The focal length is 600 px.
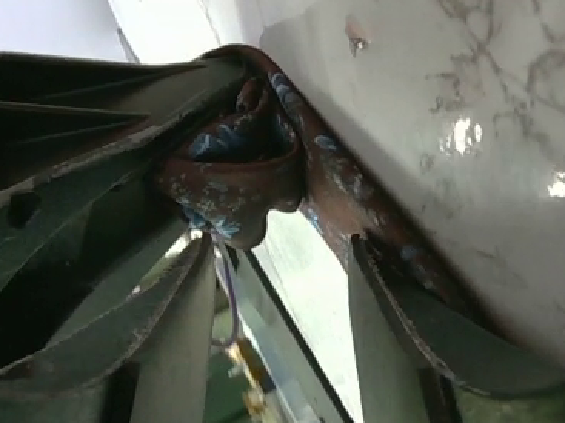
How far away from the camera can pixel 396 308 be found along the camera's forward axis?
0.098 m

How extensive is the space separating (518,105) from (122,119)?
11.9 cm

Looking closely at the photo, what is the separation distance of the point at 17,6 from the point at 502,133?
30.84 inches

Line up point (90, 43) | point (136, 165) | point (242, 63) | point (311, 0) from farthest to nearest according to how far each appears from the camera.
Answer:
point (90, 43) → point (242, 63) → point (136, 165) → point (311, 0)

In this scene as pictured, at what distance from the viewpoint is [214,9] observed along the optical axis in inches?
8.27

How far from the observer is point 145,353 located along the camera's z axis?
0.082m

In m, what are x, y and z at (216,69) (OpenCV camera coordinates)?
(-0.020, -0.043, 0.181)

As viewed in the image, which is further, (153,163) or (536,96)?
(153,163)

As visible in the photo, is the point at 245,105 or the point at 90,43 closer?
the point at 245,105

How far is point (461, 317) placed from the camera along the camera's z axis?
0.309ft

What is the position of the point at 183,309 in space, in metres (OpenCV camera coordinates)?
(-0.016, 0.016, 0.102)

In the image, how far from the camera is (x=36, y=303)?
16.8 centimetres

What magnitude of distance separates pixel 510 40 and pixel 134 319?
0.221 feet

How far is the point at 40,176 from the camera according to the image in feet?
0.469

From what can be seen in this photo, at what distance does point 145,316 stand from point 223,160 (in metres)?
0.079

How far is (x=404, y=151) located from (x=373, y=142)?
13mm

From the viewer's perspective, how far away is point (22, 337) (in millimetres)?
161

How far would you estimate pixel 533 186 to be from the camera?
0.269ft

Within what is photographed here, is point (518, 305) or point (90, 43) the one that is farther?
point (90, 43)

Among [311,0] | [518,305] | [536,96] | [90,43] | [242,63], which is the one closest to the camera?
[536,96]

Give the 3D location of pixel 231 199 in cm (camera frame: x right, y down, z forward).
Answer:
(-1.4, -0.4, 16.5)

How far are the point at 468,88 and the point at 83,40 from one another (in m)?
0.801

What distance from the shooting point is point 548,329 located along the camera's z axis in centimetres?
9.7
